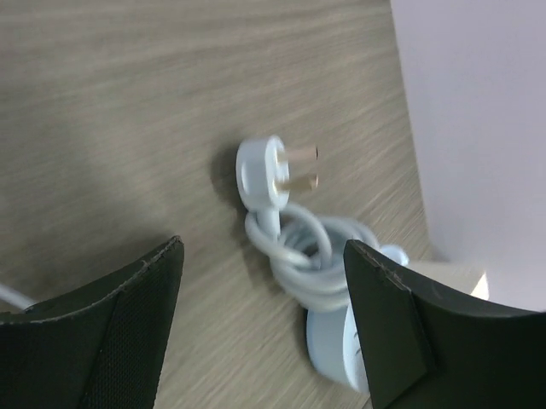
1. Okay, the surface at [431, 35] versus the loose pronged plug at pixel [270, 169]: which one's closer to the camera?
the loose pronged plug at pixel [270, 169]
2. How far is it from the socket at pixel [339, 358] over to the surface at [256, 140] in cm?
about 13.9 centimetres
3. Guess how far the socket at pixel [339, 358] is from the lens. Give it in cm.
about 20.2 centimetres
4. Who's farther from the camera here, the surface at [457, 191] or the surface at [227, 103]?
the surface at [457, 191]
5. Is the surface at [142, 198] further away from the camera than the surface at [231, 394]? Reply YES or NO.
NO
